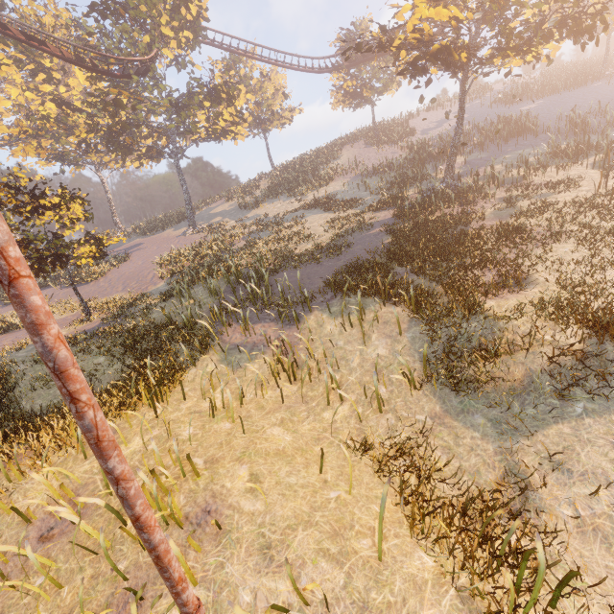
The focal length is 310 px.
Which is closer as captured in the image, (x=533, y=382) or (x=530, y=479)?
(x=530, y=479)

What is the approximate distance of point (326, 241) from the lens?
17.4m

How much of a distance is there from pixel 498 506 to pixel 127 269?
88.4 ft

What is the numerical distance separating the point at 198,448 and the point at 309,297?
6441 millimetres

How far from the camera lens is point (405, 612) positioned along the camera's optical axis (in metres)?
3.67

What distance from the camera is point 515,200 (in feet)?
49.9

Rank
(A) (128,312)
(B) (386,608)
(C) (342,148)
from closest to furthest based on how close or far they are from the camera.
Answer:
(B) (386,608) → (A) (128,312) → (C) (342,148)

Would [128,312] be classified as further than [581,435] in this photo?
Yes

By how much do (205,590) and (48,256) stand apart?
15.8 metres

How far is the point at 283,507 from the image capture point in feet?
17.0

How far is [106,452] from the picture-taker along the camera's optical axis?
2.29 m

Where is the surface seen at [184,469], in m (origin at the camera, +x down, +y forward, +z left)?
(3.32, 6.26, 2.49)

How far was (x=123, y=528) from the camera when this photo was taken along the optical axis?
4906mm

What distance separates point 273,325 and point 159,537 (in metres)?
8.62

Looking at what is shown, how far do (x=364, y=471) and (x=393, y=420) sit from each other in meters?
1.53

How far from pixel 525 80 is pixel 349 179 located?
37.1 m

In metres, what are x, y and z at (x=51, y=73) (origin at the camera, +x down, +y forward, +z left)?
(-22.86, 30.05, 25.02)

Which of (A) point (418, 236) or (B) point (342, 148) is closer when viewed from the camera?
(A) point (418, 236)

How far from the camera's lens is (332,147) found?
42625mm

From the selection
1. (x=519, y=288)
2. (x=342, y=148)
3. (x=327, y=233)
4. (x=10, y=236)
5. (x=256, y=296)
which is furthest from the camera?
(x=342, y=148)

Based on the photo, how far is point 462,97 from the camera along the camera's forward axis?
17.2 m

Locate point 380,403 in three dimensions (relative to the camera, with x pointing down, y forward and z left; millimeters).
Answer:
(2315, 7371, -1762)

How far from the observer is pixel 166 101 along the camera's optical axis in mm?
24562
